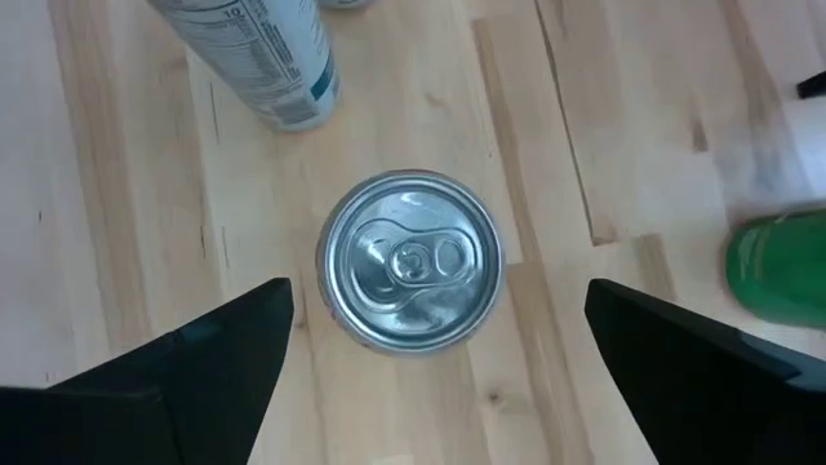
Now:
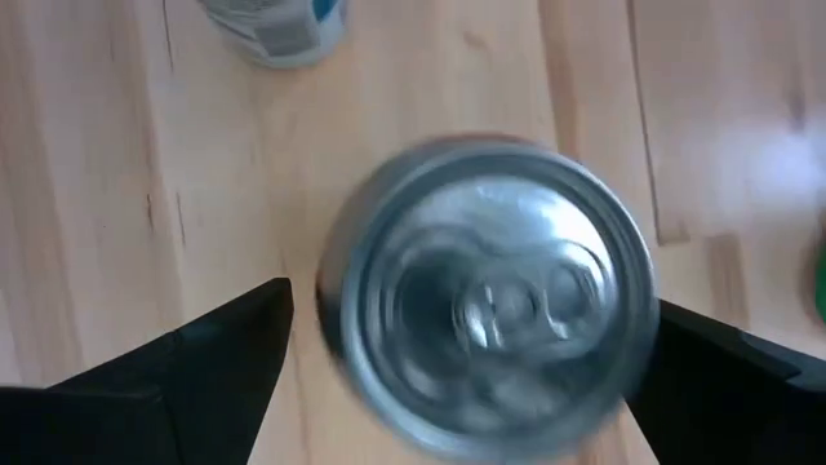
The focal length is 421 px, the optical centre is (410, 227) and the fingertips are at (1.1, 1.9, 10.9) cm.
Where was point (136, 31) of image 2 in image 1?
[192, 115]
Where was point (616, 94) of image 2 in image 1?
[548, 130]
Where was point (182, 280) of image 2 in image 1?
[224, 293]
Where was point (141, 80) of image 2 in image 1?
[196, 148]
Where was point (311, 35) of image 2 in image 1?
[312, 108]
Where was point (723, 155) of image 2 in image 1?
[641, 175]
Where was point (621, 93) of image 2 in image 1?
[551, 128]
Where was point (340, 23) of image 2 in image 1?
[333, 98]
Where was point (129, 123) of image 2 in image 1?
[188, 178]
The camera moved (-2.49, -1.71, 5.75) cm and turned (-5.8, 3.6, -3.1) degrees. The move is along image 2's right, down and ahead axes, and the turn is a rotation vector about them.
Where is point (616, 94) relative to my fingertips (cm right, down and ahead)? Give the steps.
Match in image 1: (548, 130)
Lens distortion: small
Without the rotation = (548, 130) rotated by (5.8, -3.6, 3.1) degrees = (529, 93)
Disparity in x = 529 − 616 = -87 px
Pixels from centre = 529 − 410 = 119 px
Depth = (focal length × move right − pixels from centre × move ahead) / disparity = (421 × (-2.49) − 119 × 5.75) / (-87) = (-1048.29 − 684.25) / (-87) = -1732.54 / (-87) = 19.9 cm
Right of the camera = (x − centre x) × depth / focal length = (616 − 410) × 19.9 / 421 = 9.7 cm
Down from the camera = (y − centre y) × depth / focal length = (94 − 227) × 19.9 / 421 = -6.3 cm
From the fingertips = (right, down, depth) − fingertips = (9.7, -6.3, 19.9) − (1.1, 1.9, 10.9) = (8.6, -8.2, 9.0) cm
Between the fingers? no
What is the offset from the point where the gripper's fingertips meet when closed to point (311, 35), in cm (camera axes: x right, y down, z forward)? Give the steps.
Match in image 1: (312, 108)
Lens distortion: small
Without the rotation = (312, 108) rotated by (5.8, -3.6, 3.1) degrees = (288, 52)
Disparity in x = 288 − 311 = -23 px
Pixels from centre = 288 − 410 = -122 px
Depth = (focal length × move right − pixels from centre × move ahead) / disparity = (421 × (-2.49) − (-122) × 5.75) / (-23) = (-1048.29 − (-701.5)) / (-23) = -346.79 / (-23) = 15.1 cm
Right of the camera = (x − centre x) × depth / focal length = (311 − 410) × 15.1 / 421 = -3.6 cm
Down from the camera = (y − centre y) × depth / focal length = (35 − 227) × 15.1 / 421 = -6.9 cm
From the fingertips = (right, down, depth) − fingertips = (-3.6, -6.9, 15.1) − (1.1, 1.9, 10.9) = (-4.7, -8.8, 4.2) cm
Between the fingers? no
